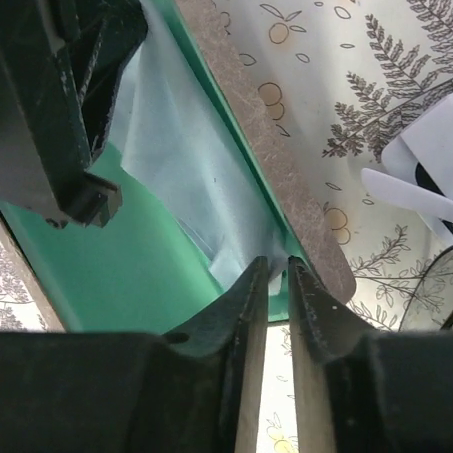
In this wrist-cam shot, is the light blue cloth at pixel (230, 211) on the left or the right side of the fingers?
left
